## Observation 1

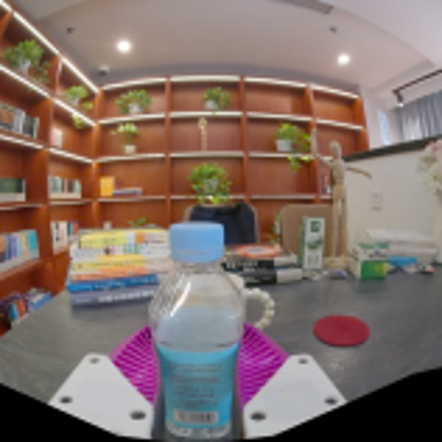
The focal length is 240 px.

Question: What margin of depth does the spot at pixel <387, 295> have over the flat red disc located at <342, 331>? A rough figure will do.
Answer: 0.10 m

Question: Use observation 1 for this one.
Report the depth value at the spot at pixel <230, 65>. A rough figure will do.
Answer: 2.31 m

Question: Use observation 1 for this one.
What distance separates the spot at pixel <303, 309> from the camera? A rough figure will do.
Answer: 0.38 m

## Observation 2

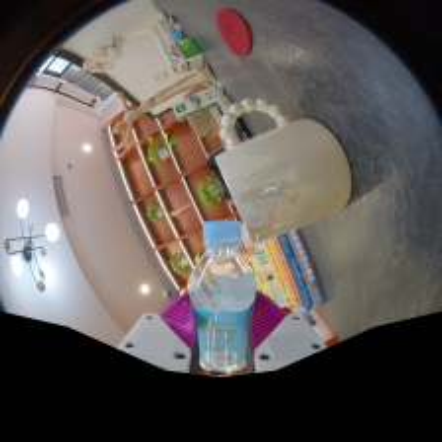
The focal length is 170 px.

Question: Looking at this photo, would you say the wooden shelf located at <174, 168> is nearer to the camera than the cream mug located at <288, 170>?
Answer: No

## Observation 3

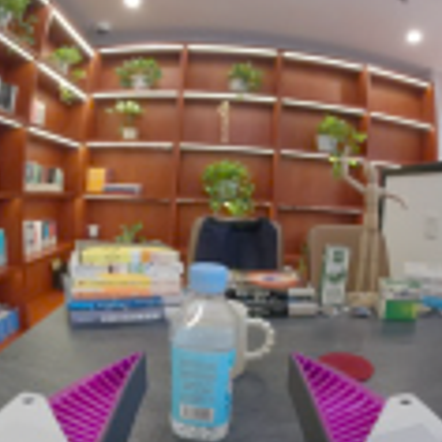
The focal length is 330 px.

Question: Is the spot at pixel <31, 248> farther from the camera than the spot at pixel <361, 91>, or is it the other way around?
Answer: The spot at pixel <361, 91>

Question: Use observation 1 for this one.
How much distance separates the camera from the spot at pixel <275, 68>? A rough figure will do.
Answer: 2.32 m

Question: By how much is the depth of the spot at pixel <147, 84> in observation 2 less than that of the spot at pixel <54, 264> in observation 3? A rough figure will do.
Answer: 1.84 m

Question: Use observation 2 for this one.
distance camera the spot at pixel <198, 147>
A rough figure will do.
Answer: 2.33 m

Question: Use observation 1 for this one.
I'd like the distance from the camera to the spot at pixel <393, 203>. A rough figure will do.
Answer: 0.94 m

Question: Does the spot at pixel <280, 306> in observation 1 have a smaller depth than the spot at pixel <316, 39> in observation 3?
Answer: Yes

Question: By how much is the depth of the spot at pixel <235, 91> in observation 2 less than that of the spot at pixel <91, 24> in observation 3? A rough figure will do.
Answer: 1.99 m

